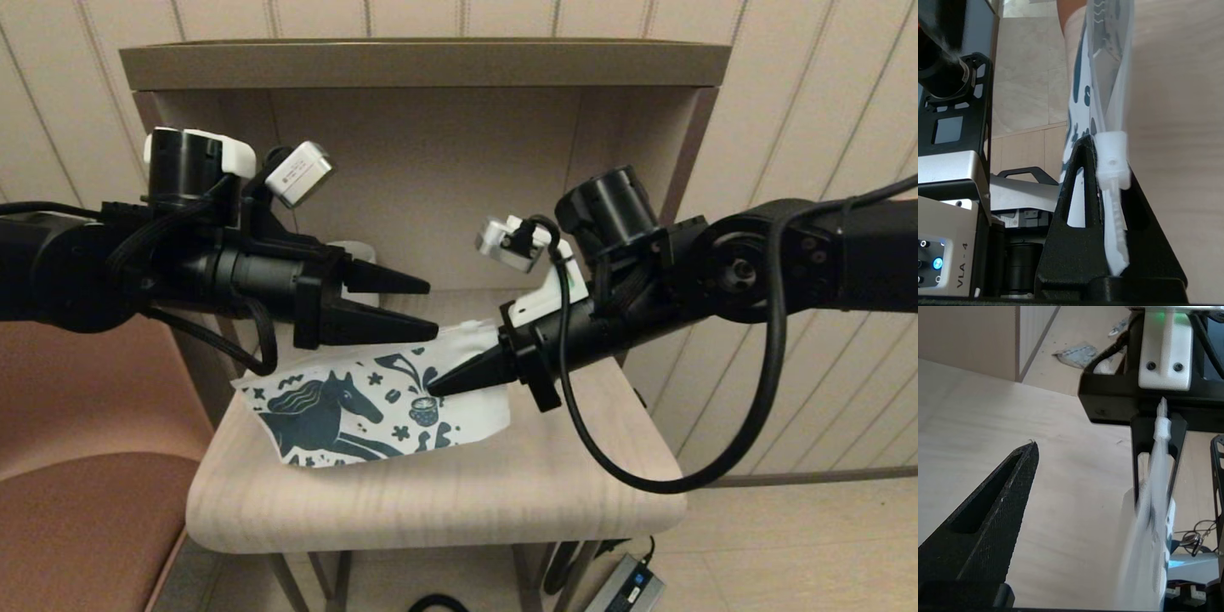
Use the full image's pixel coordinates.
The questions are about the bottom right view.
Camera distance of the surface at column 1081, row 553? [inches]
roughly 10.5in
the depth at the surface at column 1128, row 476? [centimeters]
roughly 33.2cm
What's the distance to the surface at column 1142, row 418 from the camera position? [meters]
roughly 0.158m
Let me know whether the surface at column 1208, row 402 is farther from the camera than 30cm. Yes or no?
no
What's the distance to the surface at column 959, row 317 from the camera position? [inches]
roughly 13.9in
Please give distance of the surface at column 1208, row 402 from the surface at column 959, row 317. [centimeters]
roughly 32.3cm
